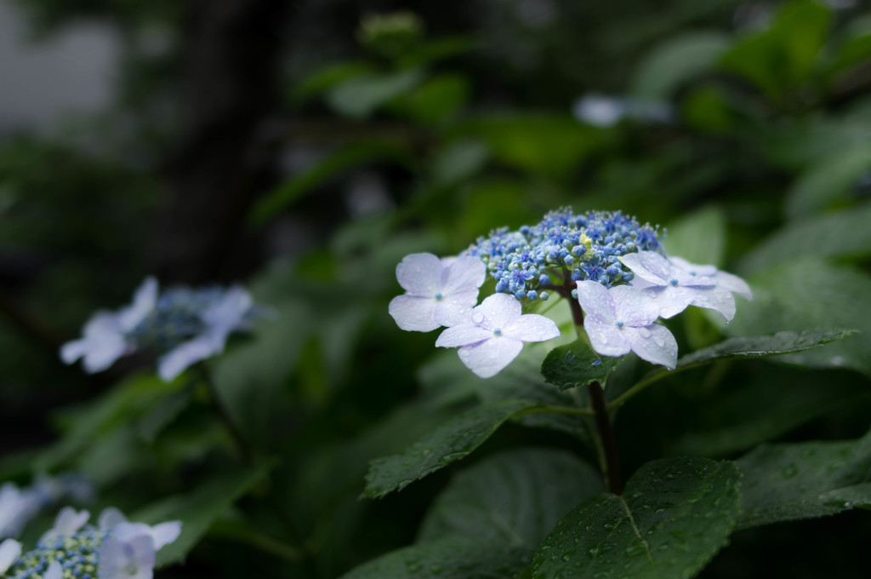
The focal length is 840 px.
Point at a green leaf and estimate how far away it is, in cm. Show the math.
Location: (742, 352)
Endpoints: (609, 404), (855, 330)
Size in the image = sqrt((855 - 609)^2 + (404 - 330)^2) = 257 px
Real size ≈ 7.5 cm
Depth = focal length * real size / size in the image = 840 * 7.5 / 257 = 24.5 cm
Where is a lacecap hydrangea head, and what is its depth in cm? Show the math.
Location: (165, 326)
Endpoints: (60, 351), (262, 309)
Size in the image = sqrt((262 - 60)^2 + (351 - 309)^2) = 206 px
Real size ≈ 8.6 cm
Depth = focal length * real size / size in the image = 840 * 8.6 / 206 = 35.1 cm
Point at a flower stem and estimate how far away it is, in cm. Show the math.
Location: (606, 439)
Endpoints: (594, 382), (617, 494)
Size in the image = sqrt((617 - 594)^2 + (494 - 382)^2) = 114 px
Real size ≈ 3.5 cm
Depth = focal length * real size / size in the image = 840 * 3.5 / 114 = 25.8 cm
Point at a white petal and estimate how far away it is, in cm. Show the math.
Location: (463, 335)
Endpoints: (435, 340), (492, 331)
Size in the image = sqrt((492 - 435)^2 + (340 - 331)^2) = 58 px
Real size ≈ 1.5 cm
Depth = focal length * real size / size in the image = 840 * 1.5 / 58 = 21.7 cm
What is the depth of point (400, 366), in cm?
44.9
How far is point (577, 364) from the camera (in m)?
0.228
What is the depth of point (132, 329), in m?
0.345
